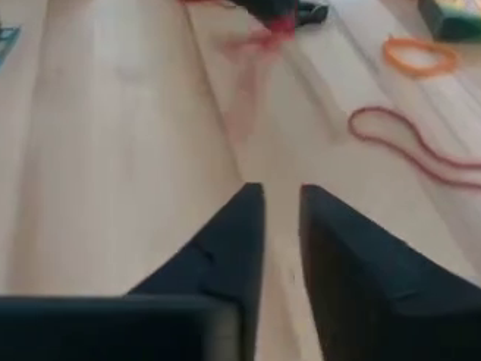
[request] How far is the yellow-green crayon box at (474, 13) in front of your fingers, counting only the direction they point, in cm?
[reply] 35.0
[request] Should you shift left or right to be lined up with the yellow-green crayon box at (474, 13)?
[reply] right
